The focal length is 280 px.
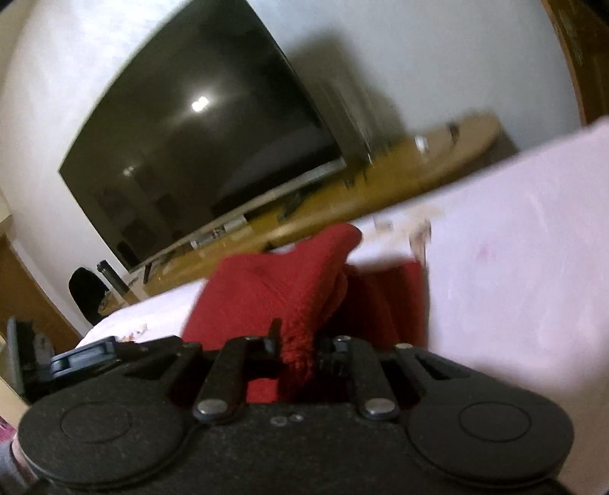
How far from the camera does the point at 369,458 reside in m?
0.042

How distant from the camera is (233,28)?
585 millimetres

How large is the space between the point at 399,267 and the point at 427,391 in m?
0.206

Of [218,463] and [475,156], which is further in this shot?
[475,156]

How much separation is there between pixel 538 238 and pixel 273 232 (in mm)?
669

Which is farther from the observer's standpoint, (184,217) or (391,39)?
(184,217)

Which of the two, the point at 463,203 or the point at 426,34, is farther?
the point at 426,34

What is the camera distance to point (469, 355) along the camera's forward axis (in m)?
0.156

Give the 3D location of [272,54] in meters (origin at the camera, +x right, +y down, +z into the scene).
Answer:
(-0.079, -0.559, 0.622)

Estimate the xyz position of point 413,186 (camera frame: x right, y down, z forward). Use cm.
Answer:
(25.5, -16.9, 60.1)

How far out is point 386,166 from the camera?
0.762 m

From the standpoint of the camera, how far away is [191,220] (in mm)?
1011

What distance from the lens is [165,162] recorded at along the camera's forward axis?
887mm

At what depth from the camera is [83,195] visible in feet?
3.440

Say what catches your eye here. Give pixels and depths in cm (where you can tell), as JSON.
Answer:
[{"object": "red cloth", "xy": [274, 289]}, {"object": "pink sheet", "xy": [514, 267], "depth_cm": 18.5}]

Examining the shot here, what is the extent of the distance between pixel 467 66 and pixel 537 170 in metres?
0.785

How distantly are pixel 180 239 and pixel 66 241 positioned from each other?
1.576 meters

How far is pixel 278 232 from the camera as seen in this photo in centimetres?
77.7
